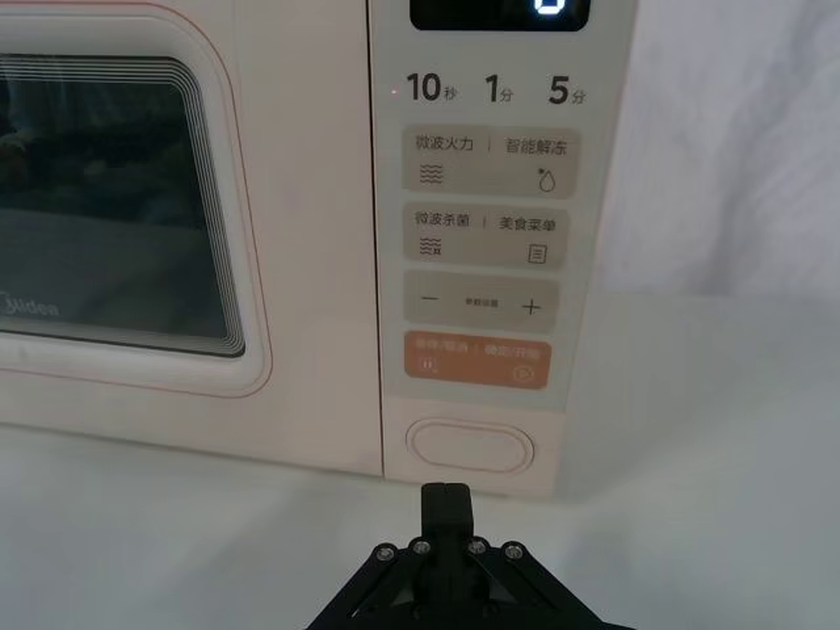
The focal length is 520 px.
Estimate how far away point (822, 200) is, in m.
0.49
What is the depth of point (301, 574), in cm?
21.9
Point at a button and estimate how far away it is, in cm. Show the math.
Location: (496, 449)
Edges: (407, 438), (533, 453)
Apparent size = √((533 − 407)² + (453 − 438)²) = 127 px
Actual size ≈ 5.7 cm
Distance = focal length × actual size ÷ apparent size = 520 × 5.7 ÷ 127 = 23.3 cm
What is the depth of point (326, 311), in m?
0.21
